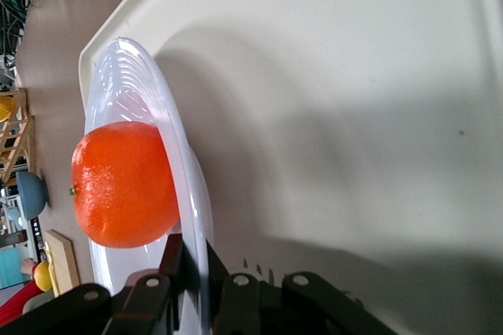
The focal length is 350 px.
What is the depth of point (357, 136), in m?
0.13
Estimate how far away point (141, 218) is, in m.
0.17
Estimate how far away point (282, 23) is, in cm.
14.7
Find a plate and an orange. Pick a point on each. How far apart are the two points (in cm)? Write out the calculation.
Plate: at (128, 88), depth ≈ 21.2 cm
Orange: at (125, 192), depth ≈ 16.8 cm
Offset across the image ≈ 5.5 cm
Depth offset = 21.2 − 16.8 = 4.4 cm
Distance = √(offset across the image² + depth offset²) = √(5.5² + 4.4²) = 7.0 cm
